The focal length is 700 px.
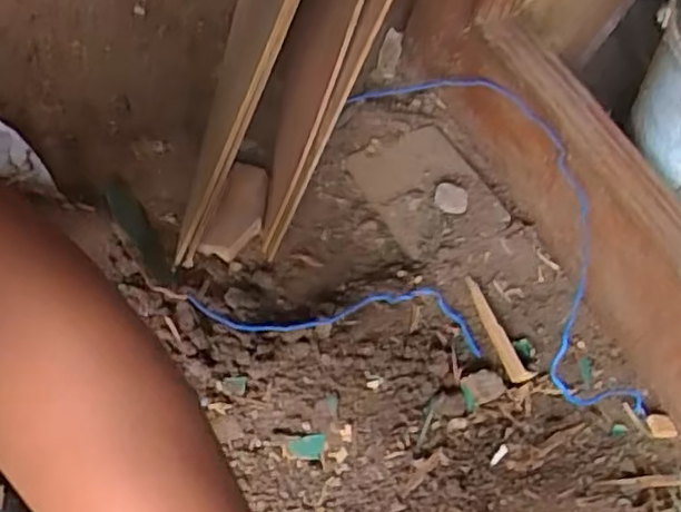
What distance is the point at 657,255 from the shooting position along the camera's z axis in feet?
1.463

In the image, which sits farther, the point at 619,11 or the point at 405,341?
the point at 619,11

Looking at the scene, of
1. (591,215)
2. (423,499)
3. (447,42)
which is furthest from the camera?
(447,42)

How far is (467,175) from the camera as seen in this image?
0.541 metres

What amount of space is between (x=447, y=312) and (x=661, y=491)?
0.172 metres

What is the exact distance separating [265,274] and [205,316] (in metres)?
0.058

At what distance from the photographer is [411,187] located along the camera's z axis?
0.546 meters

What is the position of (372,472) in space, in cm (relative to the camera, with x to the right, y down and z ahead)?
(2.0, 13.5, 43.8)

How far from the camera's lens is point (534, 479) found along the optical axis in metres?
0.438

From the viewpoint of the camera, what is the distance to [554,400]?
1.543ft

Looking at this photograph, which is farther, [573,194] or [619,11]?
[619,11]

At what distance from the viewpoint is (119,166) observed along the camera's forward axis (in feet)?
1.896

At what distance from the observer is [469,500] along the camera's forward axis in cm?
43.1

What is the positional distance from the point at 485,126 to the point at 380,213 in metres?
0.112

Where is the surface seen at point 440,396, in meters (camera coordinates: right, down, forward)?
(0.064, 0.091, 0.451)

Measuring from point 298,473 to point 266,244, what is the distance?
0.174m

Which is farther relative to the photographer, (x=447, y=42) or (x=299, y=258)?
(x=447, y=42)

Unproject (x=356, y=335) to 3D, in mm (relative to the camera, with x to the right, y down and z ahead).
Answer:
(11, 53, 464)

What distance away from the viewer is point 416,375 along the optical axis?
0.458 meters

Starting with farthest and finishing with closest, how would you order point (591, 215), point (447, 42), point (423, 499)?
point (447, 42)
point (591, 215)
point (423, 499)

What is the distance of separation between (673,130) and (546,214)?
0.361 ft

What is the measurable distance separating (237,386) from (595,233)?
0.856ft

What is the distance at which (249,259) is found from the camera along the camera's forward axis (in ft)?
1.712
